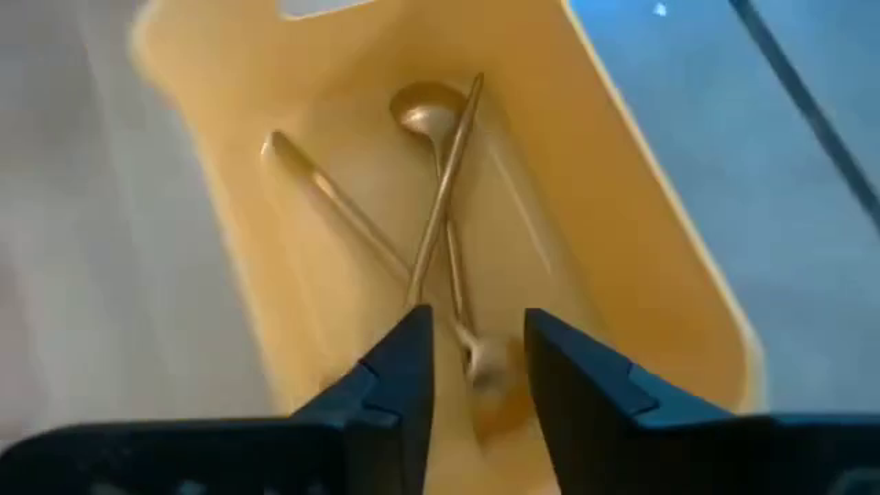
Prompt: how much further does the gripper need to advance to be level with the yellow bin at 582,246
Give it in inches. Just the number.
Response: 4

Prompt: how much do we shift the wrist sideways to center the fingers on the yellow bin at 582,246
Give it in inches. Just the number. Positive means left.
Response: -2

